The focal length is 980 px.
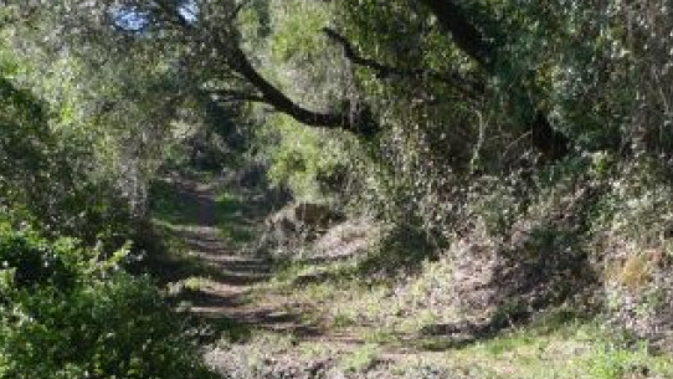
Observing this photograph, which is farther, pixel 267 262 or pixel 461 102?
pixel 267 262

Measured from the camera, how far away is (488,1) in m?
14.2

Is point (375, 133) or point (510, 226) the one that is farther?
point (375, 133)

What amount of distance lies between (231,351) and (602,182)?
5.02 m

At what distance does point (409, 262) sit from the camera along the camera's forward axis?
53.4ft

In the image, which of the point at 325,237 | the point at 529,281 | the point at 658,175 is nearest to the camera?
the point at 658,175

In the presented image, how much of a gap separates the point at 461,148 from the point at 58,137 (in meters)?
6.57

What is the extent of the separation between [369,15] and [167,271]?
826 cm

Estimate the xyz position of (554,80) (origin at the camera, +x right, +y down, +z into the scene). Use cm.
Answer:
(262, -131, 1177)

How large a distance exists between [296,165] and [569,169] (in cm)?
1267

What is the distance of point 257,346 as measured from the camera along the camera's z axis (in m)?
12.2

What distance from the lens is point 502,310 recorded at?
12061 millimetres

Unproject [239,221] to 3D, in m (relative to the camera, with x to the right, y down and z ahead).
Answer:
(-3.14, 1.05, 31.55)

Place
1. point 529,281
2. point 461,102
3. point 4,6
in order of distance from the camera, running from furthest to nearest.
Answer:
point 461,102 > point 529,281 > point 4,6

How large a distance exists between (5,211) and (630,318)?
784 centimetres

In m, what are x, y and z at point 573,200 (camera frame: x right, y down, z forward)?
(3.00, 0.14, 12.34)

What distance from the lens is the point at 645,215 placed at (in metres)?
10.4

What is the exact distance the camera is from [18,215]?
12.9 metres

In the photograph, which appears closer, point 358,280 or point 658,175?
point 658,175

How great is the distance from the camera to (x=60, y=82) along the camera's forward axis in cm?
1604

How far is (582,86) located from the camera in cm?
1105

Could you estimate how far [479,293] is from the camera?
13018 millimetres

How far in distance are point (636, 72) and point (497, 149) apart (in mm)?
4371
